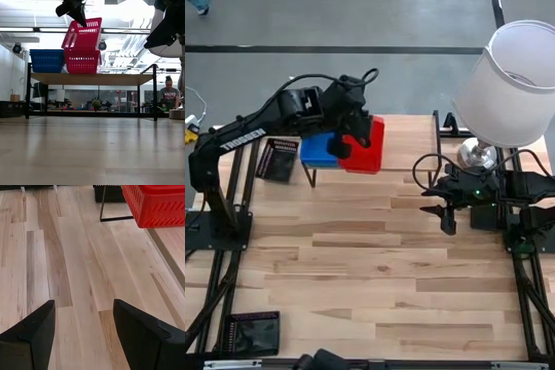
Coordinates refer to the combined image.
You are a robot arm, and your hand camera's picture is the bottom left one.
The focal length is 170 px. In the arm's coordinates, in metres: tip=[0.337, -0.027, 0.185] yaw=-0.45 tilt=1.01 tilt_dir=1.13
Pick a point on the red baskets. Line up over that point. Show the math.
Red baskets: at (174, 205)
Going straight down, the gripper lands at: (77, 364)
Error right in the picture ≈ 0.112 m
Error up in the picture ≈ 0.135 m
Picture right, in the arm's axes = (cos(yaw), sin(yaw)) = (cos(-0.45), sin(-0.45)) = (0.900, -0.435)
Picture up, in the arm's axes = (-sin(yaw), cos(yaw)) = (0.435, 0.900)
Move = error right * picture right + error up * picture up = 0.112 * (0.900, -0.435) + 0.135 * (0.435, 0.900) = (0.160, 0.073) m
Goal = tip + move = (0.337, -0.027) + (0.160, 0.073) = (0.497, 0.046) m
Distance to move = sqrt(0.160^2 + 0.073^2) = 0.176 m
Lined up before moving (within 0.02 m)? 0.176 >= 0.02, so no
